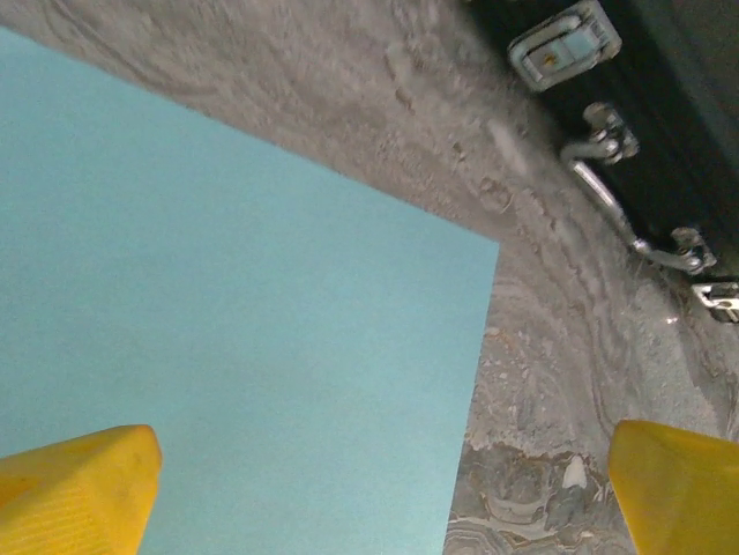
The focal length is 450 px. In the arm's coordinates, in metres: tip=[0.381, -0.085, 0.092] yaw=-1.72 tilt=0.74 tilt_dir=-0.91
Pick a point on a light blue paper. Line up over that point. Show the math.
Light blue paper: at (206, 288)
Spot straight below the gripper: (263, 389)
Offset right in the image ≈ -0.019 m
Offset up in the image ≈ 0.035 m
Image right, in the arm's axes = (cos(yaw), sin(yaw)) = (cos(-1.72), sin(-1.72)) = (-0.149, -0.989)
Image up, in the arm's axes = (-sin(yaw), cos(yaw)) = (0.989, -0.149)
Move = offset right * image right + offset up * image up = -0.019 * (-0.149, -0.989) + 0.035 * (0.989, -0.149) = (0.037, 0.014) m
Target = tip + move = (0.381, -0.085) + (0.037, 0.014) = (0.418, -0.071) m
Length of the move = sqrt(0.037^2 + 0.014^2) = 0.040 m
Lined up before the move (within 0.02 m)? 0.040 >= 0.02, so no
